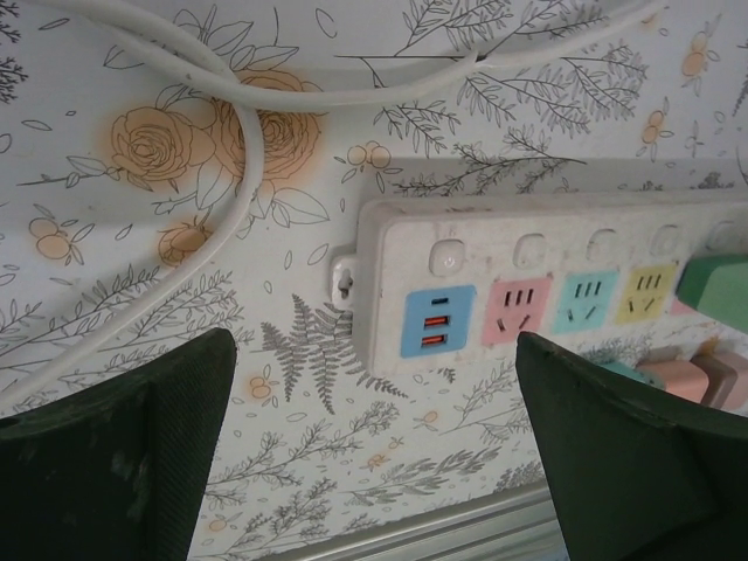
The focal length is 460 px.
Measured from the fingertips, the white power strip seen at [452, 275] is 6.2 cm away.
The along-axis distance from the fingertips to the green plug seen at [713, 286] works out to 6.8 cm.
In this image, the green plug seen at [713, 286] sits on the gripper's right.
